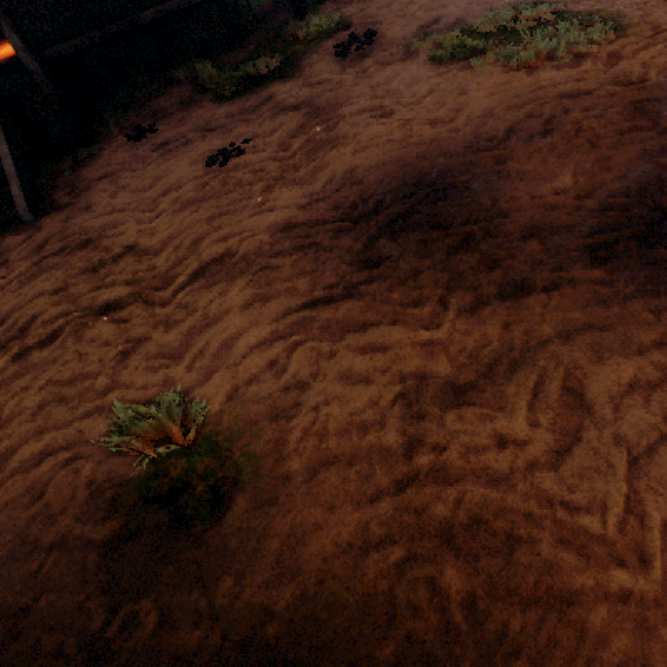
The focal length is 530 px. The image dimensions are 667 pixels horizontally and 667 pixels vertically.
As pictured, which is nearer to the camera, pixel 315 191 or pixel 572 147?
pixel 572 147

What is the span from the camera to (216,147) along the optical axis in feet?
18.9

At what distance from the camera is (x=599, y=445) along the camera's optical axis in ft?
7.18

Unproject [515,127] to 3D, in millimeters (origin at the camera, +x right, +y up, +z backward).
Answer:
(1532, 1731, -4237)

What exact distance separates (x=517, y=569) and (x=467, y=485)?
1.18 feet

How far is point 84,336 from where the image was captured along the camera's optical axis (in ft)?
12.9

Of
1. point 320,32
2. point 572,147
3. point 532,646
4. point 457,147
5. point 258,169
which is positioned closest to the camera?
point 532,646

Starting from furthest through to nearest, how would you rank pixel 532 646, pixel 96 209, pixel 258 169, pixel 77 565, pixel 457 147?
pixel 96 209 > pixel 258 169 > pixel 457 147 > pixel 77 565 > pixel 532 646

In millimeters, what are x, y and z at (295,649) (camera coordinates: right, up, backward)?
(-129, -1113, -2071)

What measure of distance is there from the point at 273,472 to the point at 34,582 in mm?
1166

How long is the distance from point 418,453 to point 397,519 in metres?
0.29

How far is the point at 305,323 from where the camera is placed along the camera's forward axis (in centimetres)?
328

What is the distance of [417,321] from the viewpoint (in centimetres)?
299

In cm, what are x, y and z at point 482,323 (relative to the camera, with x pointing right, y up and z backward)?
(80, 7, -283)

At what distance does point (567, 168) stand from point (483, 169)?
1.97 ft

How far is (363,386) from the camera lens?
277 centimetres

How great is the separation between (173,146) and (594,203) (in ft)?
15.8

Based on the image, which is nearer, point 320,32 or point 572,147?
point 572,147

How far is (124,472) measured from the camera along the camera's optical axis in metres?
2.91

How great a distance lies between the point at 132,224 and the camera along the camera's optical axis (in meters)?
4.94

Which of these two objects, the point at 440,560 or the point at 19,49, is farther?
the point at 19,49

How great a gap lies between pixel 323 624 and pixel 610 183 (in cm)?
304

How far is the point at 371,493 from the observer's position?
2375 millimetres
